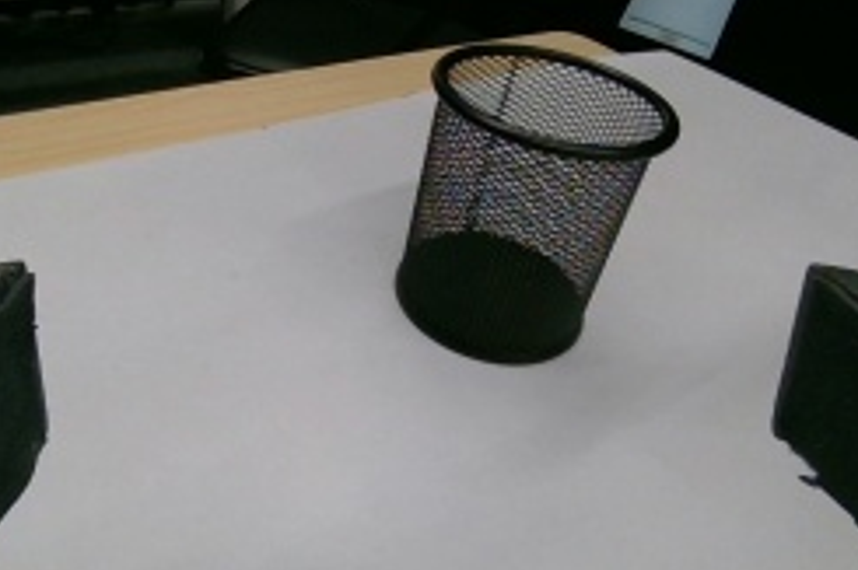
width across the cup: 7.5cm
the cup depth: 24.8cm
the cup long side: 12.9cm
